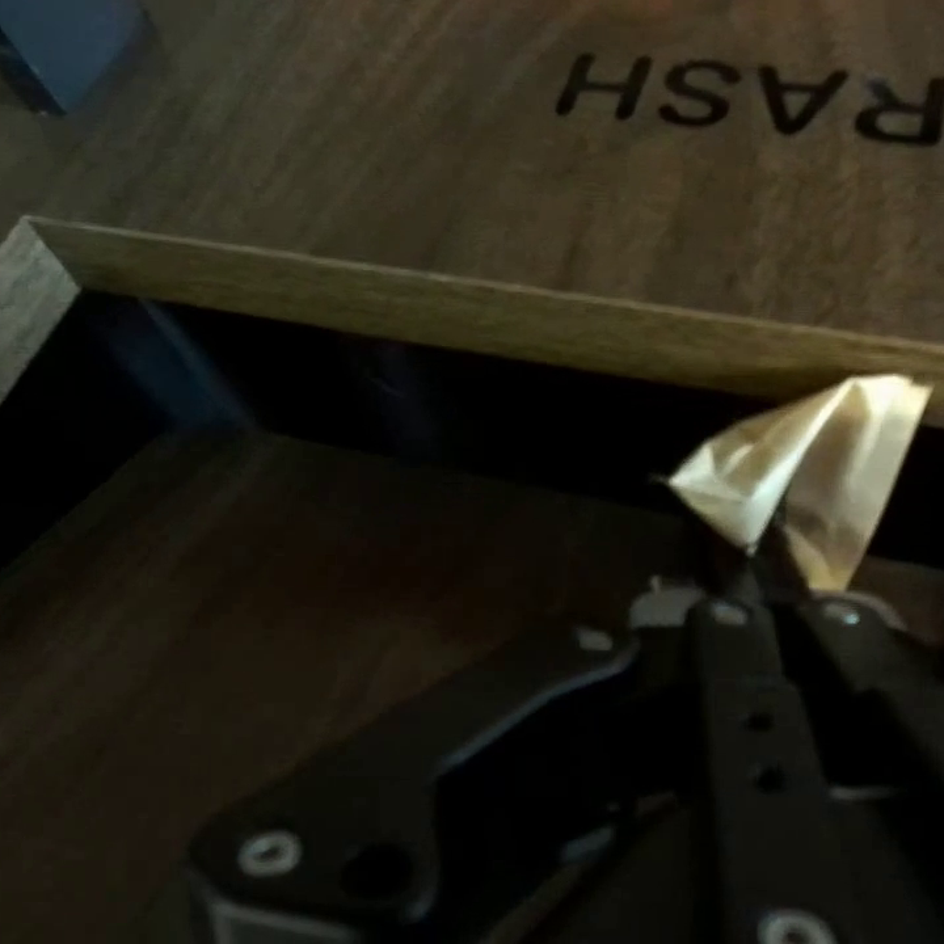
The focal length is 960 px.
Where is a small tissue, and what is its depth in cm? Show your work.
Location: (842, 472)
Edges: (745, 552), (836, 385)
Size in the image = sqrt((836 - 745)**2 + (552 - 385)**2) = 190 px
Real size ~ 2.8 cm
Depth = focal length * real size / size in the image = 960 * 2.8 / 190 = 14.1 cm
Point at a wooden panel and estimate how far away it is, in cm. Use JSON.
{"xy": [442, 157], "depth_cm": 17.3}
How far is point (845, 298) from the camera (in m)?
0.144
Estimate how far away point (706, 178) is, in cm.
16.0
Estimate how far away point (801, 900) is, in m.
0.071
